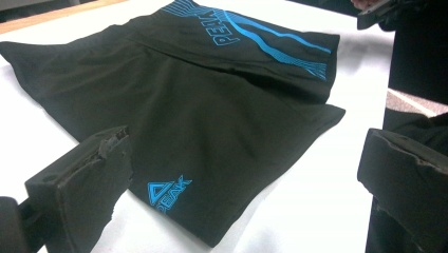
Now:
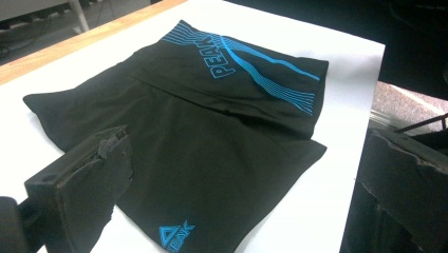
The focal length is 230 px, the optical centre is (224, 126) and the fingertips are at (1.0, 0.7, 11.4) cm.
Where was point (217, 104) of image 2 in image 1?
[220, 65]
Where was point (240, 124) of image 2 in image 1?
[247, 86]
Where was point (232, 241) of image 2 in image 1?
[240, 200]
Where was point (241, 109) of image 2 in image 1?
[248, 69]
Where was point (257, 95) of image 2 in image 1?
[264, 60]
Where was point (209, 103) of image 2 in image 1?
[212, 64]
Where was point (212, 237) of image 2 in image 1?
[214, 194]
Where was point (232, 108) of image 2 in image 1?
[238, 68]
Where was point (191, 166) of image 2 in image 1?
[190, 122]
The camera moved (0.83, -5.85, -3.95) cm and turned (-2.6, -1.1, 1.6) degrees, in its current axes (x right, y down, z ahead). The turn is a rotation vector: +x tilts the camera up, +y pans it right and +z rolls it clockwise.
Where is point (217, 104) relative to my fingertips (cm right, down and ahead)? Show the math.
Match in image 1: (220, 65)
Lens distortion: small
With the camera's turn undone = (220, 65) rotated by (2.6, 1.1, -1.6) degrees = (223, 54)
Disparity in y = 54 - 104 = -50 px
Pixels from centre = 54 - 126 = -72 px
Depth = (focal length · move down - pixels from centre · move ahead) / disparity = (230 · (-5.85) - (-72) · (-3.95)) / (-50) = (-1345.5 - 284.4) / (-50) = -1629.9 / (-50) = 32.6 cm
Right of the camera = (x - centre x) · depth / focal length = (217 - 224) · 32.6 / 230 = -1.0 cm
Down from the camera = (y - centre y) · depth / focal length = (104 - 126) · 32.6 / 230 = -3.1 cm
From the fingertips = (right, down, depth) - fingertips = (-1.0, -3.1, 32.6) - (1.0, 0.7, 11.4) = (-2.0, -3.8, 21.2) cm
Is that point where the fingertips would close? no
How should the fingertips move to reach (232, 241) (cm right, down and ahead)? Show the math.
Match in image 1: (240, 200)
Lens distortion: small
With the camera's turn undone = (240, 200) rotated by (2.6, 1.1, -1.6) degrees = (246, 188)
Disparity in y = 188 - 241 = -53 px
Pixels from centre = 188 - 126 = 62 px
Depth = (focal length · move down - pixels from centre · move ahead) / disparity = (230 · (-5.85) - 62 · (-3.95)) / (-53) = (-1345.5 - (-244.9)) / (-53) = -1100.6 / (-53) = 20.8 cm
Right of the camera = (x - centre x) · depth / focal length = (232 - 224) · 20.8 / 230 = 0.7 cm
Down from the camera = (y - centre y) · depth / focal length = (241 - 126) · 20.8 / 230 = 10.4 cm
From the fingertips = (right, down, depth) - fingertips = (0.7, 10.4, 20.8) - (1.0, 0.7, 11.4) = (-0.3, 9.7, 9.4) cm
Is that point where the fingertips would close? no
